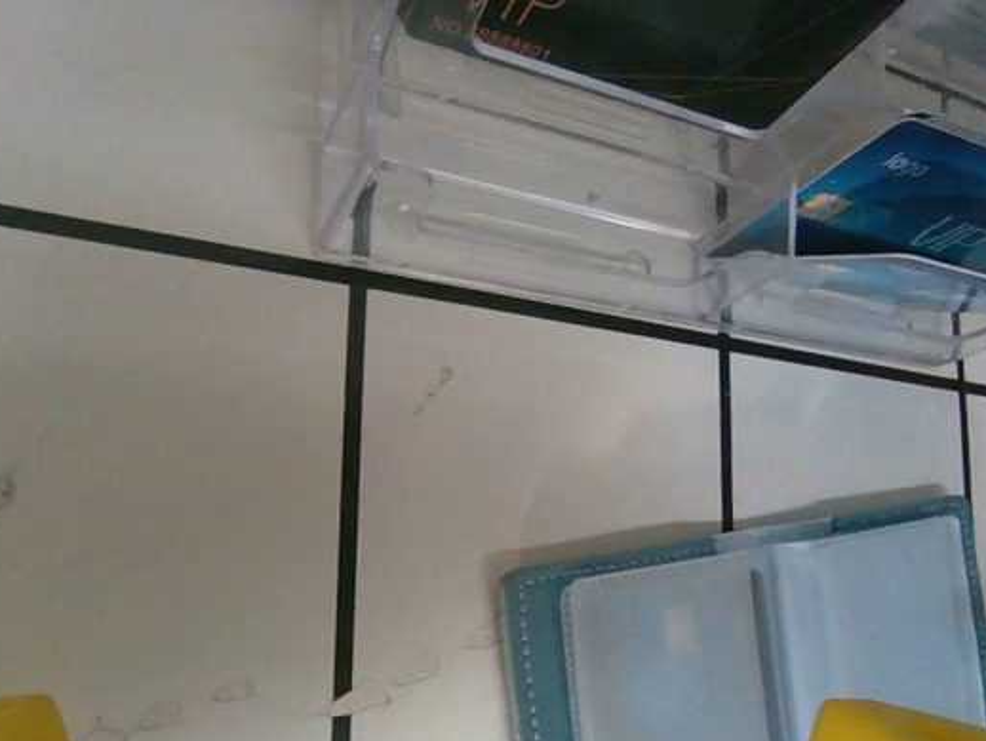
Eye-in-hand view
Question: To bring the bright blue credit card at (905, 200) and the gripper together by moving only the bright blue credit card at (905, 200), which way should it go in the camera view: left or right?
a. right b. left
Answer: b

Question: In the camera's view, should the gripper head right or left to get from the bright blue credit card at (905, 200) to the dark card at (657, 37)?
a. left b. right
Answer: a

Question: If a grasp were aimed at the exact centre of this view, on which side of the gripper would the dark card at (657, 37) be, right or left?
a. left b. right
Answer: b

